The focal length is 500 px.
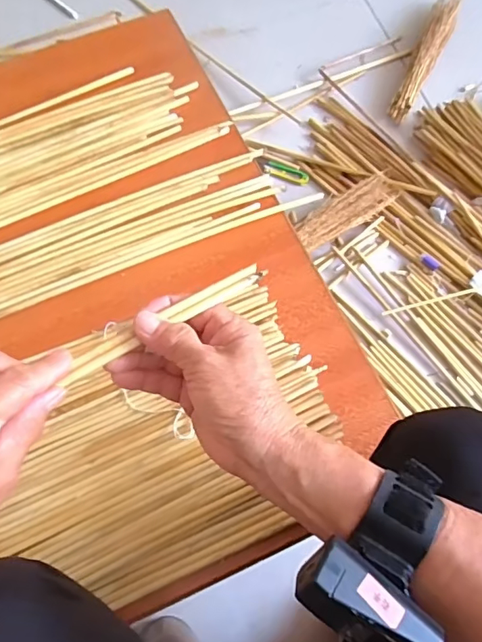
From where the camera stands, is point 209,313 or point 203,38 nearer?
point 209,313

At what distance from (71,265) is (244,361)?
33.4cm

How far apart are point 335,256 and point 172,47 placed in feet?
1.29

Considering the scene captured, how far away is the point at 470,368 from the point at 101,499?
572 mm

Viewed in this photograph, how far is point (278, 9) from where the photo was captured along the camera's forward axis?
108.5cm

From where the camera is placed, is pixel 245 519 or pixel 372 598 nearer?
pixel 372 598

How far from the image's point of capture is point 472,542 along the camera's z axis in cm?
26.2

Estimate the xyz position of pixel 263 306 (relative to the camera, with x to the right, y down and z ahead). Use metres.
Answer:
(0.024, -0.016, 0.534)

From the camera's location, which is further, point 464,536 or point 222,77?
point 222,77

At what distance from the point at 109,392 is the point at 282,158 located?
58.2 centimetres

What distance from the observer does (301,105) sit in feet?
3.13

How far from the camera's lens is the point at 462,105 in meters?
0.88

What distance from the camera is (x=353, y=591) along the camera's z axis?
24.2cm

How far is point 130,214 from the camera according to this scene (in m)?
0.59

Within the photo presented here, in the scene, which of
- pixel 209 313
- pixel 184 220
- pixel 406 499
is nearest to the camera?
pixel 406 499

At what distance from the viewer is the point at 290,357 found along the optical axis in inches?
20.02

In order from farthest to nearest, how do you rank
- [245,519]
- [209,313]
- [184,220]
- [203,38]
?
[203,38]
[184,220]
[245,519]
[209,313]

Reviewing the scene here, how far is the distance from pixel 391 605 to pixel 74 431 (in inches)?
13.52

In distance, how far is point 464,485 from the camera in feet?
1.03

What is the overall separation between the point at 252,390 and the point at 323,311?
260 mm

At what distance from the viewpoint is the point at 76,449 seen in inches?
18.98

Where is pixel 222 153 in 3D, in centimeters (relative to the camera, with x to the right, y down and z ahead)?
(-2.3, -20.7, 61.9)

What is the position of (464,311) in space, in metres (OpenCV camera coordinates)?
(0.351, -0.014, 0.787)
